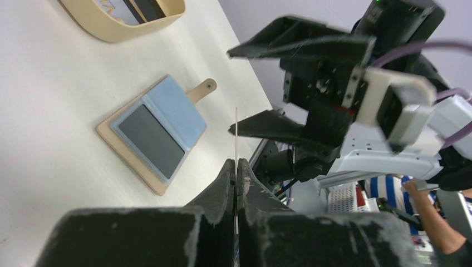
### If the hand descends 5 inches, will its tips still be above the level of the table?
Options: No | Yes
Yes

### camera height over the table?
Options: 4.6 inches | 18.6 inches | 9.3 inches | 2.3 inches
9.3 inches

